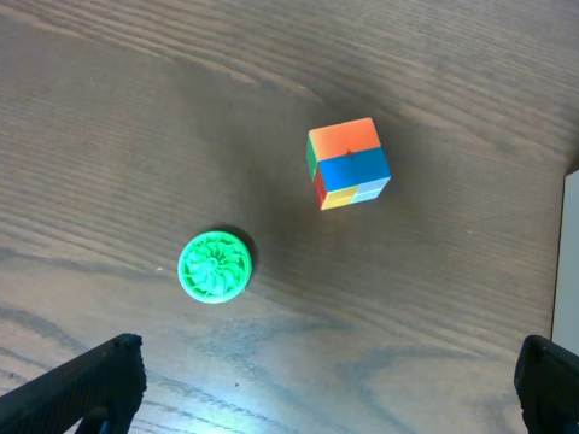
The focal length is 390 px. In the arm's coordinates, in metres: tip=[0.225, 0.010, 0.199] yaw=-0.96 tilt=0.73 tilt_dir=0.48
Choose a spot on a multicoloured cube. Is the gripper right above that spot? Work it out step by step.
Multicoloured cube: at (350, 172)
Going straight down, the gripper lands at: (292, 335)
Gap right in the image ≈ 0.036 m
Gap up in the image ≈ 0.113 m
Image right, in the arm's axes = (cos(yaw), sin(yaw)) = (cos(-0.96), sin(-0.96)) = (0.574, -0.819)
Image up, in the arm's axes = (-sin(yaw), cos(yaw)) = (0.819, 0.574)
Move = gap right * image right + gap up * image up = 0.036 * (0.574, -0.819) + 0.113 * (0.819, 0.574) = (0.113, 0.035) m
Target = tip + move = (0.225, 0.010) + (0.113, 0.035) = (0.338, 0.045) m
Distance to move = sqrt(0.113^2 + 0.035^2) = 0.118 m
Lined up (within 0.02 m)? 0.118 >= 0.02, so no
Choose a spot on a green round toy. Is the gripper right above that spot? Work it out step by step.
Green round toy: at (216, 261)
Going straight down, the gripper lands at: (292, 335)
Gap right in the image ≈ -0.057 m
Gap up in the image ≈ 0.052 m
Image right, in the arm's axes = (cos(yaw), sin(yaw)) = (cos(-0.96), sin(-0.96)) = (0.574, -0.819)
Image up, in the arm's axes = (-sin(yaw), cos(yaw)) = (0.819, 0.574)
Move = gap right * image right + gap up * image up = -0.057 * (0.574, -0.819) + 0.052 * (0.819, 0.574) = (0.010, 0.077) m
Target = tip + move = (0.225, 0.010) + (0.010, 0.077) = (0.235, 0.087) m
Distance to move = sqrt(0.010^2 + 0.077^2) = 0.078 m
Lined up (within 0.02 m)? 0.078 >= 0.02, so no
